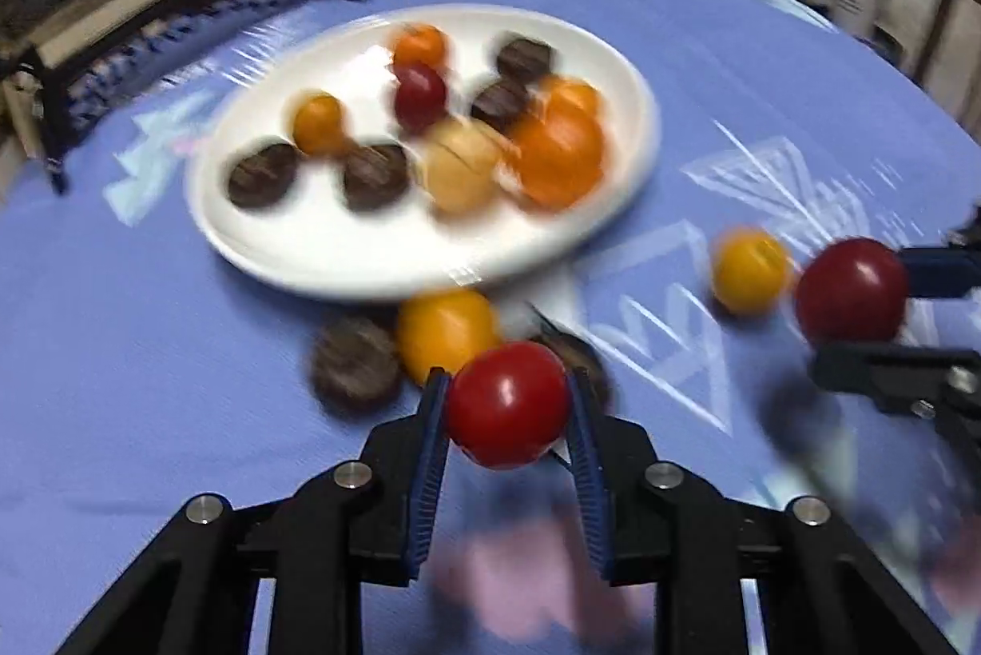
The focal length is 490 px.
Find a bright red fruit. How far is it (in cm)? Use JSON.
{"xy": [506, 401], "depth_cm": 10.1}
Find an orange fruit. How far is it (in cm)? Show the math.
Pixel: (445, 332)
Endpoints: (399, 345), (496, 318)
Size in pixels = √((496 − 399)² + (345 − 318)²) = 101 px
Physical size ≈ 3.6 cm
Distance from the camera = focal length × physical size / size in pixels = 490 × 3.6 / 101 = 17.5 cm
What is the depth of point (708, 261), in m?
0.21
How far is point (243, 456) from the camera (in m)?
0.16
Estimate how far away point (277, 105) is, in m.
0.29
